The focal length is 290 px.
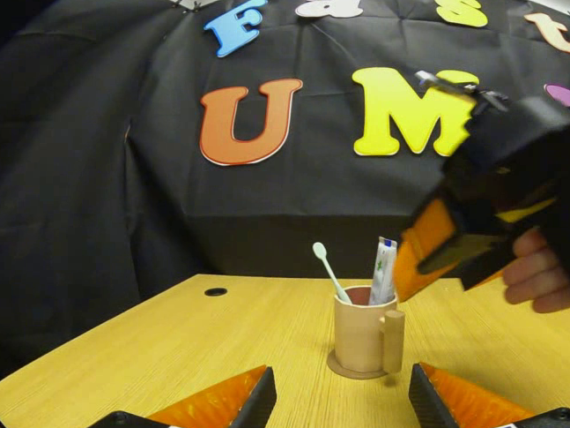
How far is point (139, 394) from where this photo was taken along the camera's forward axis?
21.8cm

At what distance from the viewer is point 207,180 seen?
719 mm

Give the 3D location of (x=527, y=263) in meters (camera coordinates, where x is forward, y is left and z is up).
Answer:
(0.127, -0.152, -0.030)

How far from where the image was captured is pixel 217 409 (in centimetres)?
9.2

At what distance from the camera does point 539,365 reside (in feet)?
0.60

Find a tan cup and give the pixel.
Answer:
[359,332]

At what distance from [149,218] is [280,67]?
58.5 centimetres

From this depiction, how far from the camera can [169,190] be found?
0.71 m

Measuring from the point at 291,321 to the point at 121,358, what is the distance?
0.28 m

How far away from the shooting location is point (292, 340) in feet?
1.17

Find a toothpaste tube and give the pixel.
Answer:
(383, 272)

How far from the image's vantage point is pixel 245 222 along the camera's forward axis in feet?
2.30

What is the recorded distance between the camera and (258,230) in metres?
0.70

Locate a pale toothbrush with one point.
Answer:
(329, 269)

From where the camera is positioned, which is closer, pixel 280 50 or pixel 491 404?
pixel 491 404

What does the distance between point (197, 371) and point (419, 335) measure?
0.30 meters

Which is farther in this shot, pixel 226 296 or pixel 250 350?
pixel 226 296

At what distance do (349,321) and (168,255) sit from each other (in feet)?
2.02

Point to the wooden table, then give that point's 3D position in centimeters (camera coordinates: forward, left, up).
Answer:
(244, 328), at (40.0, 7.0, -19.6)

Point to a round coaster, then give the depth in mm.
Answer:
[344,371], 266 mm

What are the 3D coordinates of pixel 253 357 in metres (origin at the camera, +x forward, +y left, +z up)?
(0.310, 0.048, -0.199)
